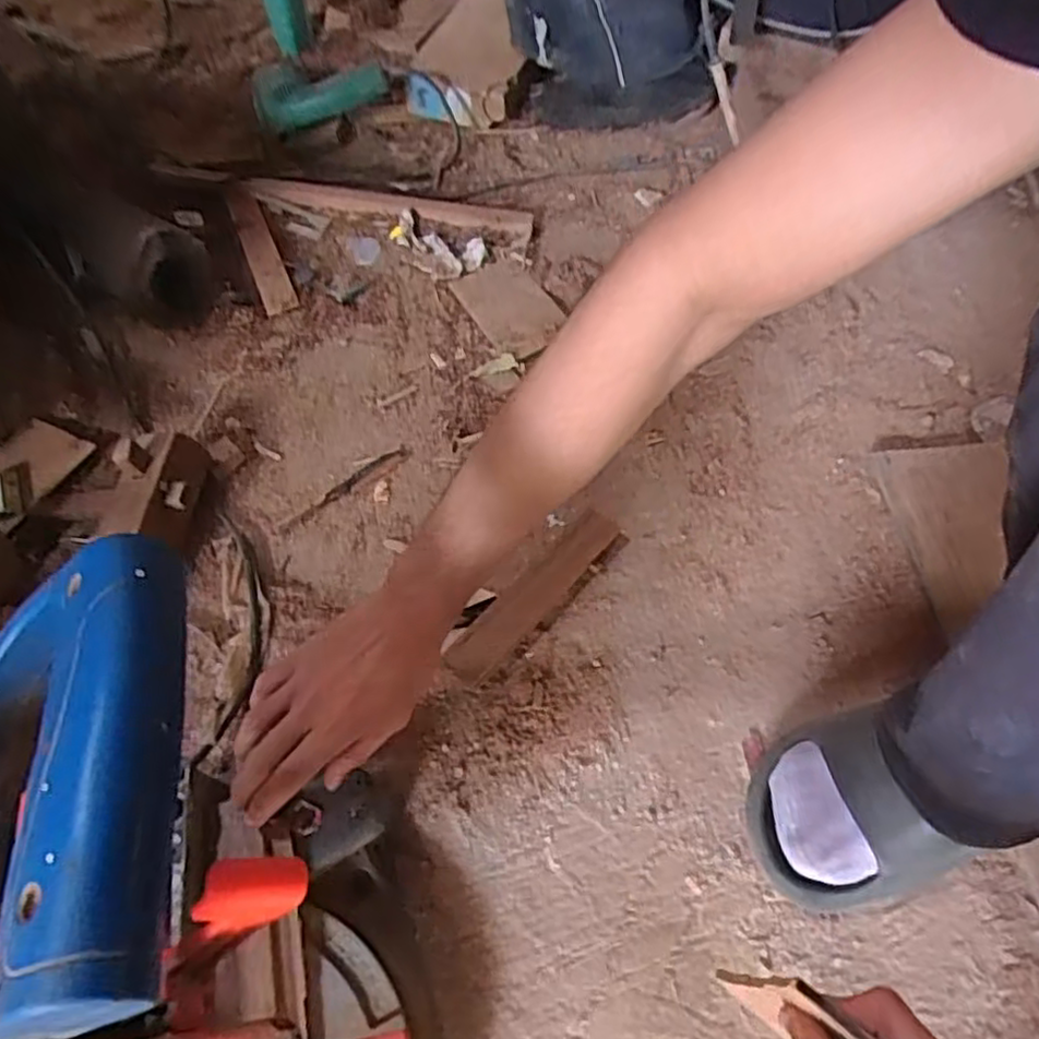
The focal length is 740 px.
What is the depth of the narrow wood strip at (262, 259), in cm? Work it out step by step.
Edge pixels: (233, 185), (285, 313)
Real span ≈ 16.7 cm
Apparent span = √((285 − 233)² + (313 − 185)²) = 138 px
Distance = focal length × real span / apparent span = 740 × 16.7 / 138 = 89.6 cm
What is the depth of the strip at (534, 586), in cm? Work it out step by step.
Edge pixels: (453, 673), (615, 523)
Real span ≈ 18.4 cm
Apparent span = √((615 − 453)² + (673 − 523)²) = 221 px
Distance = focal length × real span / apparent span = 740 × 18.4 / 221 = 61.6 cm
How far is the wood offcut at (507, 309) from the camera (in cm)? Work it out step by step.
Edge pixels: (479, 269), (544, 348)
Real span ≈ 11.4 cm
Apparent span = √((544 − 479)² + (348 − 269)²) = 102 px
Distance = focal length × real span / apparent span = 740 × 11.4 / 102 = 82.7 cm
